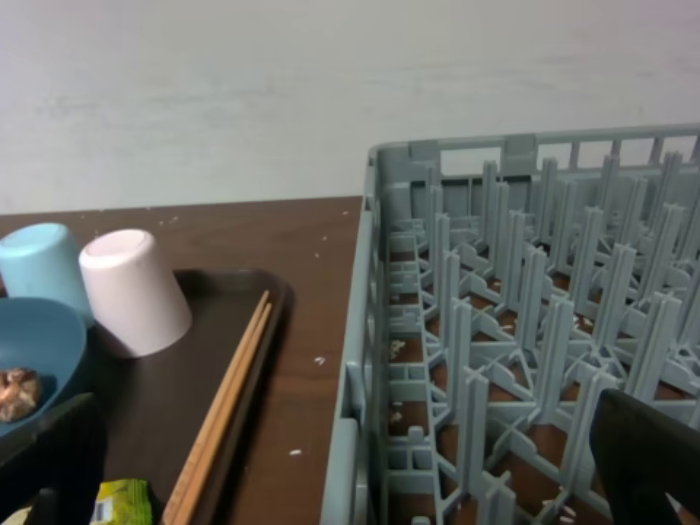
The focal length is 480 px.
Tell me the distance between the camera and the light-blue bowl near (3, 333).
Roughly 37 cm
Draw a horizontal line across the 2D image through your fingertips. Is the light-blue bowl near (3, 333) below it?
No
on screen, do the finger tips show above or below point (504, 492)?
Above
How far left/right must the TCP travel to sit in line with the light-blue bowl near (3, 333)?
Left 28 cm
